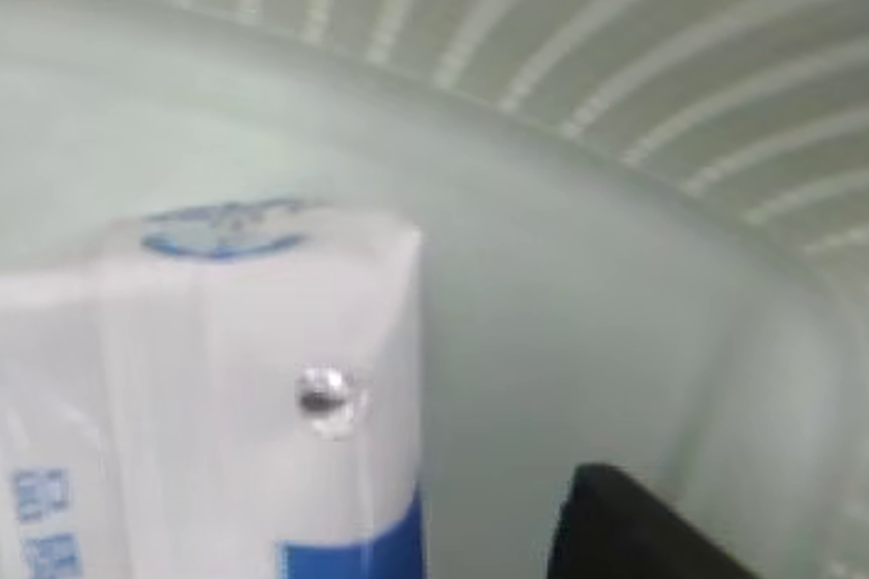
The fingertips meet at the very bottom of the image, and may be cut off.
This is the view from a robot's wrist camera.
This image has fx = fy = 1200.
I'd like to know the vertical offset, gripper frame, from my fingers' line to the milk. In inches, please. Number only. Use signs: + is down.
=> -0.9
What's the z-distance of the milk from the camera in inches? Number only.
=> 3.5
